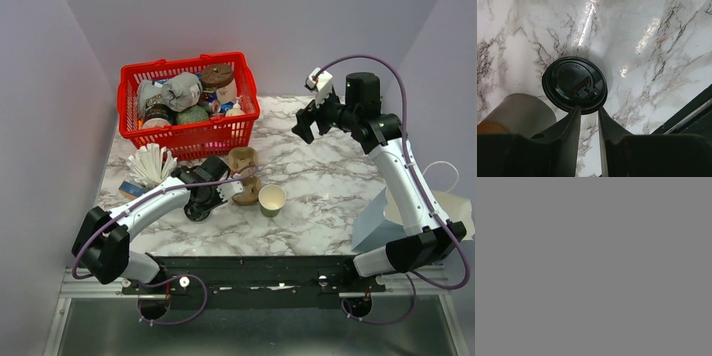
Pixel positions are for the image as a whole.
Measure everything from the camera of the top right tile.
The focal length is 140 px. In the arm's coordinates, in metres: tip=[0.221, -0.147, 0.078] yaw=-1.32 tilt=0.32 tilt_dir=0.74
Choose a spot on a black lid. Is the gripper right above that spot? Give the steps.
Black lid: at (574, 84)
Spot straight below the gripper: (597, 79)
Gap right in the picture ≈ -0.034 m
Gap up in the picture ≈ -0.012 m
Picture right, in the arm's axes = (cos(yaw), sin(yaw)) = (cos(-1.32), sin(-1.32)) = (0.248, -0.969)
Picture up, in the arm's axes = (-sin(yaw), cos(yaw)) = (0.969, 0.248)
Move = gap right × picture right + gap up × picture up = -0.034 × (0.248, -0.969) + (-0.012) × (0.969, 0.248) = (-0.020, 0.030) m
New position = tip + move = (0.221, -0.147) + (-0.020, 0.030) = (0.201, -0.117) m
Distance to move = √((-0.020)² + 0.030²) = 0.036 m
Lined up (within 0.02 m)? 0.036 ≥ 0.02, so no
